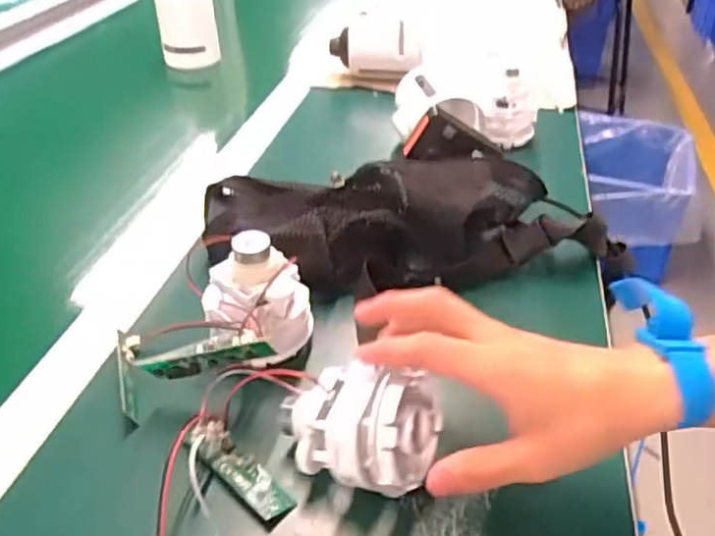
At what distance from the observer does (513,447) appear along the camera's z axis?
1.025 feet

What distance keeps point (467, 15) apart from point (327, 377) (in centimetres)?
127.3

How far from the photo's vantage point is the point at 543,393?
310mm

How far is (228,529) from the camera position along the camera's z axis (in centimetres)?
35.1

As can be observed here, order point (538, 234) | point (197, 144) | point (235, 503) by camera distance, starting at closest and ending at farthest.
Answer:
point (235, 503) → point (538, 234) → point (197, 144)

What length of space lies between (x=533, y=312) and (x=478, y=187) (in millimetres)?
116

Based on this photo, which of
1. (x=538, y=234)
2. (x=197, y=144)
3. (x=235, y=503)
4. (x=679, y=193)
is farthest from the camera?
(x=679, y=193)

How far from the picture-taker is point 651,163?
2120 mm

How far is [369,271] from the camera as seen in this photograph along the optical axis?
509 mm

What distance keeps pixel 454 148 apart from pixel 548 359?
0.301 meters

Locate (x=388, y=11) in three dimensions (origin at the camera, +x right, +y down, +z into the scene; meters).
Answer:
(0.070, -0.576, 1.458)

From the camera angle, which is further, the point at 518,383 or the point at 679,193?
the point at 679,193

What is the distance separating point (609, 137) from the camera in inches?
87.38

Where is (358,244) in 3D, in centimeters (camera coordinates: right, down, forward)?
(0.1, -1.8, 50.7)

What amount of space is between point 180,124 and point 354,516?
74.2 centimetres

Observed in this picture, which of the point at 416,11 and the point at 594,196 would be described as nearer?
the point at 416,11

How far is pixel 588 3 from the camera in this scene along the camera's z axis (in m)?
2.555

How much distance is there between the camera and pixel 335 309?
0.500 m

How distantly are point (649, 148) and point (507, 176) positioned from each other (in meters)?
1.799

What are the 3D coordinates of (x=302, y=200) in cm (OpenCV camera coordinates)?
(-4.5, -5.6, 54.1)

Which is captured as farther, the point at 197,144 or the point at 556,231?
the point at 197,144

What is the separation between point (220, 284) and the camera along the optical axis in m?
0.432

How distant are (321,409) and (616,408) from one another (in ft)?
0.508
